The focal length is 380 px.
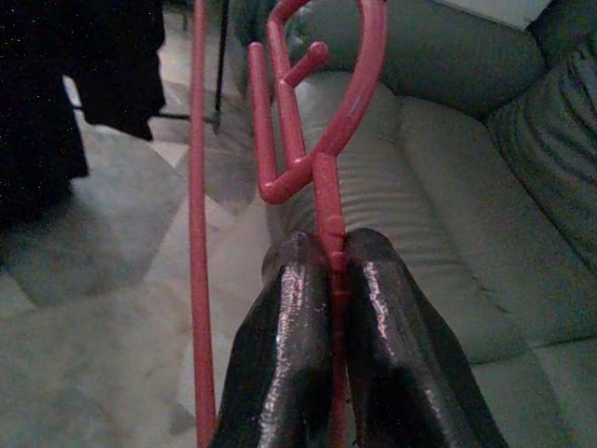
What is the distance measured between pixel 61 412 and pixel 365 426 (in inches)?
30.21

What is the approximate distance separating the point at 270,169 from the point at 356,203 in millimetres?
436

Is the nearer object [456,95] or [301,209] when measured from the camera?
[301,209]

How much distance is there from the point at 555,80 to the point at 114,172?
106.1cm

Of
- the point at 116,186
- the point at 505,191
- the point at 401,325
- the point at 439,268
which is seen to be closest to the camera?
the point at 401,325

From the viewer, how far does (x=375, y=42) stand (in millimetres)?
96

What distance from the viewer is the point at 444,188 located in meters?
0.659

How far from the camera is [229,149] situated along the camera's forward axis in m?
1.155

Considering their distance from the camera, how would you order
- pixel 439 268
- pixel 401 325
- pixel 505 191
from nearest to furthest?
pixel 401 325 → pixel 439 268 → pixel 505 191

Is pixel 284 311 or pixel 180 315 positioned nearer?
pixel 284 311

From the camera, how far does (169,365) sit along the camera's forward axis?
736 mm

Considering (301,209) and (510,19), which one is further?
(510,19)

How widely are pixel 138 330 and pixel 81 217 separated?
31.7 cm

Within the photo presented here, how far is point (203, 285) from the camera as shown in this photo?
117mm

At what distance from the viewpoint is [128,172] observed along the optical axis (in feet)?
3.236

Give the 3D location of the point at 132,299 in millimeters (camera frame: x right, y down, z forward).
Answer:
(-356, 166, 797)

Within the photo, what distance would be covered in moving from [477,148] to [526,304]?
35.3 centimetres

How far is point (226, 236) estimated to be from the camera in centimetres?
95.0

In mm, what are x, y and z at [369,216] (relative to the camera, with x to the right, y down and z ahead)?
(96, -6, 534)

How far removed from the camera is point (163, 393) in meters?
0.703

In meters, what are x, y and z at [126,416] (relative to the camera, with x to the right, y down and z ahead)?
(-0.309, 0.345, 0.664)

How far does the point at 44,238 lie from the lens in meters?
0.830
